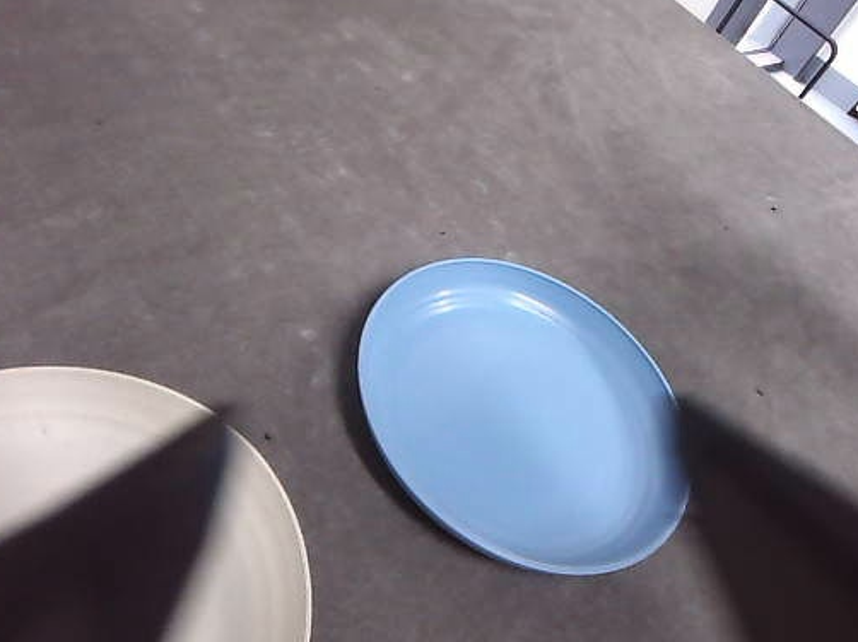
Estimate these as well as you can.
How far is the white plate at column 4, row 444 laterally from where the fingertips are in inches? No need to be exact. Probably 8 inches to the left.
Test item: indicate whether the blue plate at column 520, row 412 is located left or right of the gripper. Right, that's it.
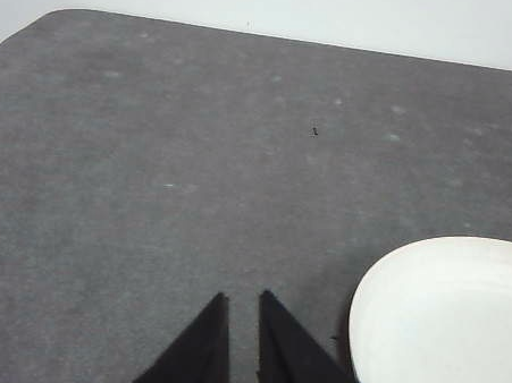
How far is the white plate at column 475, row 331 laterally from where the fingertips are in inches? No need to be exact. Probably 5 inches to the right.
